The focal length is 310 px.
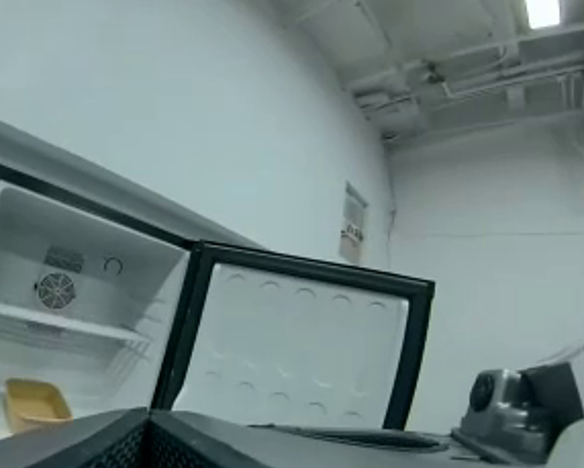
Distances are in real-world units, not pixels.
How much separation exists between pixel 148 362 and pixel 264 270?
0.958ft

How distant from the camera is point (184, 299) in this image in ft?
1.759

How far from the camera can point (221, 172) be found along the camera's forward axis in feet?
4.279

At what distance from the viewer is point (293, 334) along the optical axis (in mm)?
517

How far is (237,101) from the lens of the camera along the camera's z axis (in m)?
1.419

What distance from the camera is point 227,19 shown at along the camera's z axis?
4.643ft

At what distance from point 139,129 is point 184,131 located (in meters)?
0.205

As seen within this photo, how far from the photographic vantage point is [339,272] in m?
0.542

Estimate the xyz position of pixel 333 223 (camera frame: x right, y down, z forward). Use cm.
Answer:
(27.2, -6.6, 213.4)

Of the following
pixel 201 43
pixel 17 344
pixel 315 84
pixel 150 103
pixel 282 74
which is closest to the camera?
pixel 17 344

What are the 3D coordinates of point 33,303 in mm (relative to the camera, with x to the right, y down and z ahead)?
(-511, 146, 466)

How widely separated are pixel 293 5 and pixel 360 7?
418 mm

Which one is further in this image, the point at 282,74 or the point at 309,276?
the point at 282,74

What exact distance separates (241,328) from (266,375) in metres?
0.089

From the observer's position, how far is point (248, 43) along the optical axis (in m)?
1.525

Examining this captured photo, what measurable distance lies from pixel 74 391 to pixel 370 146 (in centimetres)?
279.5

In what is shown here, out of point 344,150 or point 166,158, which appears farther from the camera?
point 344,150

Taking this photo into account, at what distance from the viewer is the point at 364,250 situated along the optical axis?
254.6cm

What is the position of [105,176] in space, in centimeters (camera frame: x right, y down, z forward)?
(-62.2, -21.2, 91.8)

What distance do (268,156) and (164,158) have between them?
0.633m

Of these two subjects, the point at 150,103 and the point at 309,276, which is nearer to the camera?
the point at 309,276

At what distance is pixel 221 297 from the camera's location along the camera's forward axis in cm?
53.6

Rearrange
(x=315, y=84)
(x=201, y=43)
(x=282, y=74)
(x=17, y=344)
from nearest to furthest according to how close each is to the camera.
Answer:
(x=17, y=344)
(x=201, y=43)
(x=282, y=74)
(x=315, y=84)
